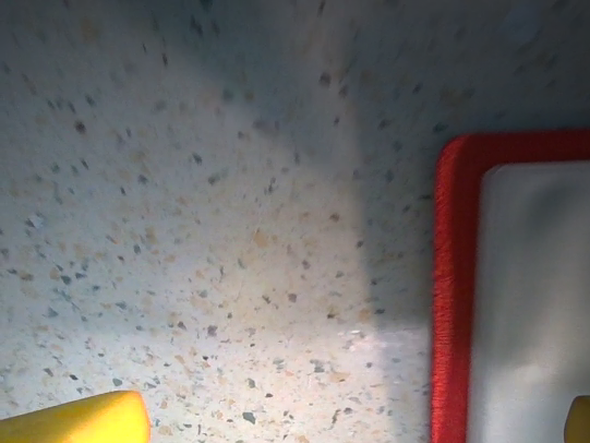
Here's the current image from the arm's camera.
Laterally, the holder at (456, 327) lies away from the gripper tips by 2.5 centimetres right.
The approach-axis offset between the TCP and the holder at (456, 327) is 1.9 centimetres.
